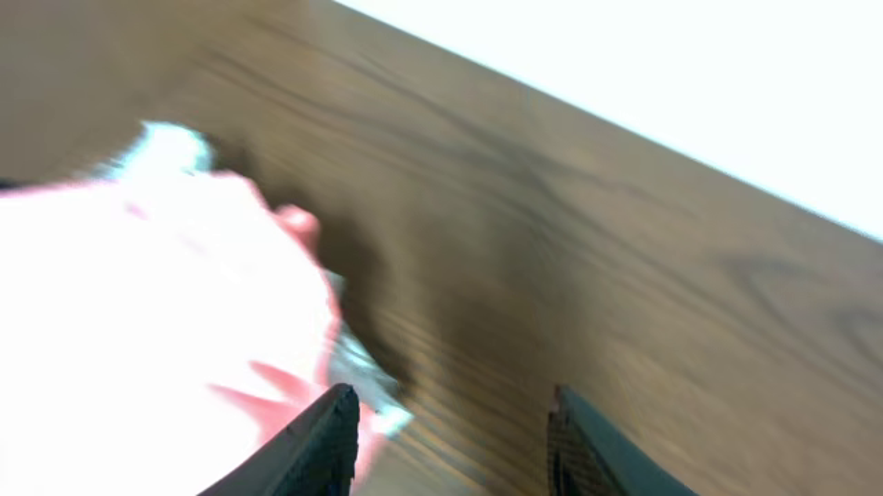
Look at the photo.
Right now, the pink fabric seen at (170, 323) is 6.1 inches from the gripper tips.
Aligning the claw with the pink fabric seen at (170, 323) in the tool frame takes 4.7 inches to the left and 1.7 inches down.
